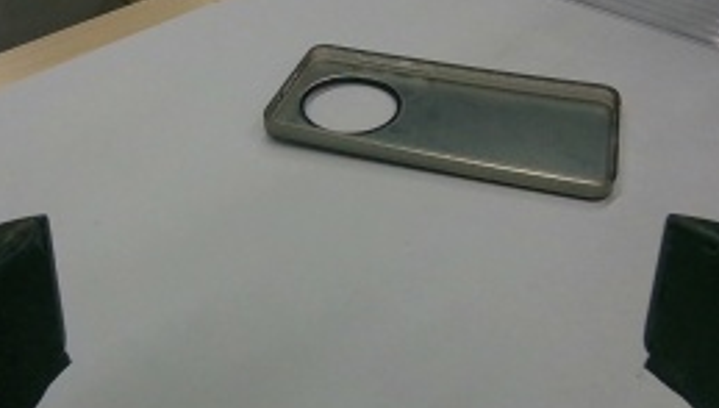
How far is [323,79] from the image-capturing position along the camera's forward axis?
0.343m

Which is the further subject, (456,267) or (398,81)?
(398,81)

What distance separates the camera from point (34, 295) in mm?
81

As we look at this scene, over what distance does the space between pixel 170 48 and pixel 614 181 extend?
0.275 m

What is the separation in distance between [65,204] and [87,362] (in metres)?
0.096

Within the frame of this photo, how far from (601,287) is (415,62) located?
0.563 feet

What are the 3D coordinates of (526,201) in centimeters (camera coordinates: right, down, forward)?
(7.2, -0.1, 27.0)

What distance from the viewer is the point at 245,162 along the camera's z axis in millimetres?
294

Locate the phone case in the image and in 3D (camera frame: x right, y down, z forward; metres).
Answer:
(453, 120), at (0.047, -0.042, 0.311)

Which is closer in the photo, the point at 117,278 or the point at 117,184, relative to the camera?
the point at 117,278

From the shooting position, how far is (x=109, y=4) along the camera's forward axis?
2.024m

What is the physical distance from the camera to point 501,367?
21.0 cm

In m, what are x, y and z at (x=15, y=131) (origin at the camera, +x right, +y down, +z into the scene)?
(-0.194, -0.041, 0.321)

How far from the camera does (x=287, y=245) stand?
0.253 meters

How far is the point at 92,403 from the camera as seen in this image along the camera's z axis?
7.88 inches

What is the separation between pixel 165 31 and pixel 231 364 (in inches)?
10.80

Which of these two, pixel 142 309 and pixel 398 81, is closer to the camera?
pixel 142 309

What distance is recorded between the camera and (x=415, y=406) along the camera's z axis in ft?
0.655
